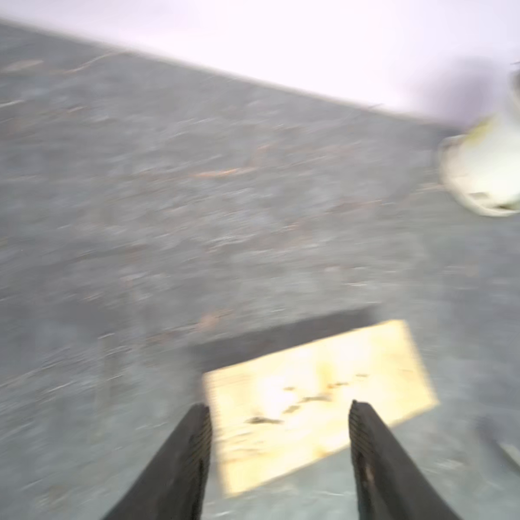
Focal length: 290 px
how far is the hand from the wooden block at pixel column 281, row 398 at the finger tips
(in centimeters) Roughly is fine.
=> 15 centimeters
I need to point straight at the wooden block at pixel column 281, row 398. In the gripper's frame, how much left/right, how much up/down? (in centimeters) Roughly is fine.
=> 1 centimeter to the right; 11 centimeters down
